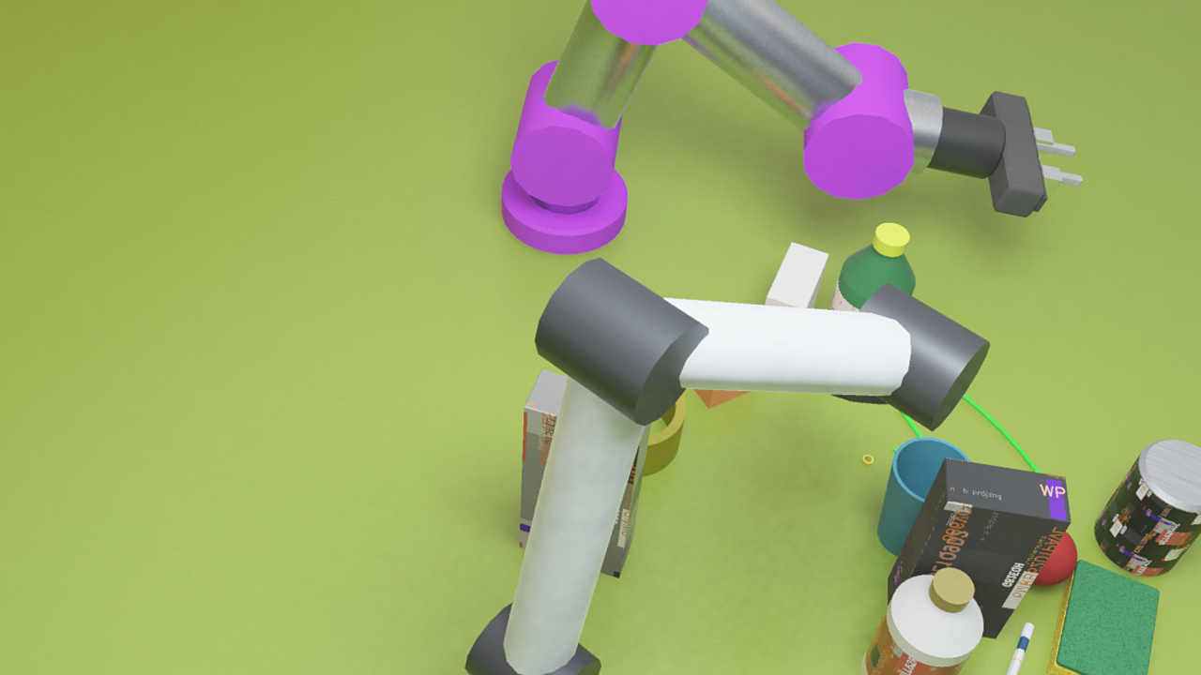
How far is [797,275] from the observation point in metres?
1.171

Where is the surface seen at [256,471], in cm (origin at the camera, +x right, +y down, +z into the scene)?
(-30.5, 11.8, 108.6)

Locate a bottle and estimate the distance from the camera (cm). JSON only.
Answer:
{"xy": [926, 627], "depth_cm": 89.9}

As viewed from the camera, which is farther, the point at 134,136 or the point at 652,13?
the point at 134,136

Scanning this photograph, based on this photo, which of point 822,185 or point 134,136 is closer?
point 822,185

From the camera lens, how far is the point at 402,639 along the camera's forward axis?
0.988 meters

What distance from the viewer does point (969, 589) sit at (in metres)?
0.888

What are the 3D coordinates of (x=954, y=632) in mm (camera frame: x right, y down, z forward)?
(259, 216, 896)

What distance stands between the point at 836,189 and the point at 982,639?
17.11 inches

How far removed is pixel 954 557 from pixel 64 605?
0.708m

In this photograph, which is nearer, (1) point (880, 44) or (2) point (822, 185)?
(2) point (822, 185)

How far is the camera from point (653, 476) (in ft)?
3.645

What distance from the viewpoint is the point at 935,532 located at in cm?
92.4

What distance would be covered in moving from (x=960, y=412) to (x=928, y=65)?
568mm

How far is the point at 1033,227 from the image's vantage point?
1.370 meters

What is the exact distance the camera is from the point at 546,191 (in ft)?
4.064

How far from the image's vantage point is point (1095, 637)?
3.273ft

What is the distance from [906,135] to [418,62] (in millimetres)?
642
